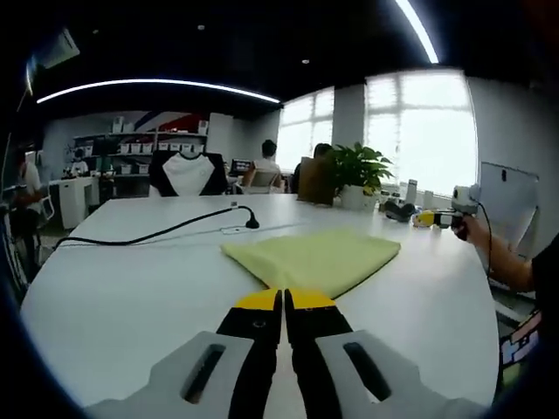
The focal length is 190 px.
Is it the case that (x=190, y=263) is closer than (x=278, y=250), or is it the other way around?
(x=190, y=263)

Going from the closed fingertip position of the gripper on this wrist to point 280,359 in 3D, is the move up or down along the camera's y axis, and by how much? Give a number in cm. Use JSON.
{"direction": "down", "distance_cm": 8.5}

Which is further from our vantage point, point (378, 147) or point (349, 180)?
point (378, 147)

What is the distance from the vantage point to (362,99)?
241.1cm

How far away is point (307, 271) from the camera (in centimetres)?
27.1

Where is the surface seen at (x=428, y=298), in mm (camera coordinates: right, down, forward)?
(222, 142, 194)

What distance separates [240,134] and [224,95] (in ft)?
4.589

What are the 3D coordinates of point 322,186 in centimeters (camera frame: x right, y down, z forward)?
(21.0, -11.7, 102.1)

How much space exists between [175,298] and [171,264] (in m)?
0.092

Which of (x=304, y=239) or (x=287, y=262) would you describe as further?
(x=304, y=239)

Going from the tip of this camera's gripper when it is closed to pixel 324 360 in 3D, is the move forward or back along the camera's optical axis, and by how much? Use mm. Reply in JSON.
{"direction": "back", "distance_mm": 81}

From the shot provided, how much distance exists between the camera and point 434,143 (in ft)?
5.480

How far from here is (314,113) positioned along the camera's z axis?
3.380 meters

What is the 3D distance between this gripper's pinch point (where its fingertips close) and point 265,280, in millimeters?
120

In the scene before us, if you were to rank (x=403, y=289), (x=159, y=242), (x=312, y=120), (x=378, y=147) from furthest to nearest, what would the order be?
(x=312, y=120) > (x=378, y=147) > (x=159, y=242) > (x=403, y=289)

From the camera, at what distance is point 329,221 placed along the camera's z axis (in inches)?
25.48

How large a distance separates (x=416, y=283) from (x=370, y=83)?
3201 mm

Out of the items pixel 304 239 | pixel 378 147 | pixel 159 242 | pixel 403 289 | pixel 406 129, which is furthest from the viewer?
pixel 378 147

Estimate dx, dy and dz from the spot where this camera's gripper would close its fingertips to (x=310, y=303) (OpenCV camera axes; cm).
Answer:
(1.5, -0.2, -4.2)

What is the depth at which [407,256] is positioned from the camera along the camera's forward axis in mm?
358

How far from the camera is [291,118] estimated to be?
3964 mm

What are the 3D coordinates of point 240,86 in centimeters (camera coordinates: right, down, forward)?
(-99.3, -265.1, 334.3)

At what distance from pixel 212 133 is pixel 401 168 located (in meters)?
4.664

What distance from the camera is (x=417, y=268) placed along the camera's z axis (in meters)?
0.295

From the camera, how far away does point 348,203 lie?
37.20 inches

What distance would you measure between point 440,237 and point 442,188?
1.815m

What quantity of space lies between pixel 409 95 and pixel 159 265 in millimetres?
3032
